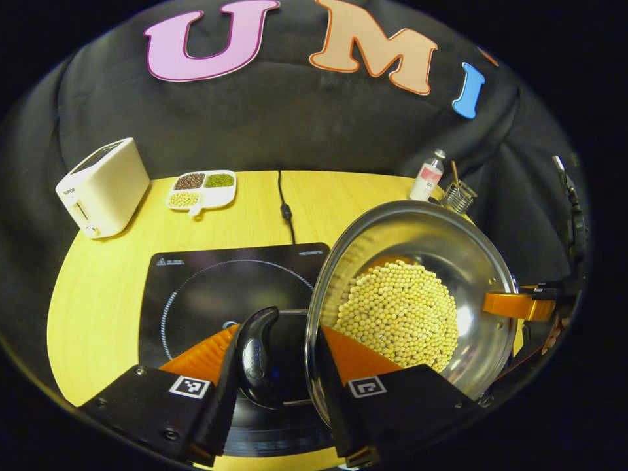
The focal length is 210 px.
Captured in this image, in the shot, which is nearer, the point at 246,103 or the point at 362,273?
the point at 362,273

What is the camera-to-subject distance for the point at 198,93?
0.963 ft

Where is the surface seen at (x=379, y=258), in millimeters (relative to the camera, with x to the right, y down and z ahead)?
(70, 27, 215)

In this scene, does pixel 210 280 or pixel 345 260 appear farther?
pixel 210 280

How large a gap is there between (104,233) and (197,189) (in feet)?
0.758

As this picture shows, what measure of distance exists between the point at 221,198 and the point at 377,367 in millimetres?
414

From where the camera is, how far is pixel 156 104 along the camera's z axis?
0.271 metres

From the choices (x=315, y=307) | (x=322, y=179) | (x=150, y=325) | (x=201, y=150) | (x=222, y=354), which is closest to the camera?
(x=222, y=354)

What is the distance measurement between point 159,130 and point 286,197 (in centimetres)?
36.5

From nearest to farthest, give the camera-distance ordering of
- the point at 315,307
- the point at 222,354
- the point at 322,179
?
1. the point at 222,354
2. the point at 315,307
3. the point at 322,179

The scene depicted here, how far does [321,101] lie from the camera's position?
1.261 feet

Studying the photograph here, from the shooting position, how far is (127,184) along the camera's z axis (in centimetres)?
28.2

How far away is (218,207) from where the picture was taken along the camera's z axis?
0.378 metres

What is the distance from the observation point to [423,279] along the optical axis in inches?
8.62

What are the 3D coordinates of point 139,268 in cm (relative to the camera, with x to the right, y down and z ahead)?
(-28.0, 6.1, 24.7)

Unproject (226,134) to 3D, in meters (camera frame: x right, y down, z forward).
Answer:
(-0.192, -0.270, 0.403)

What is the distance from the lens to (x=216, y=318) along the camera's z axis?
0.633ft

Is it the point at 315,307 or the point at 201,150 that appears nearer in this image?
the point at 315,307

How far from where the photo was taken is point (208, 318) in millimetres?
190

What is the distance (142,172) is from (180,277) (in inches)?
14.06

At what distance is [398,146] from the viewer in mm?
527

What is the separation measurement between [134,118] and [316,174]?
1.654ft

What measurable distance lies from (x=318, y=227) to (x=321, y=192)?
132 millimetres
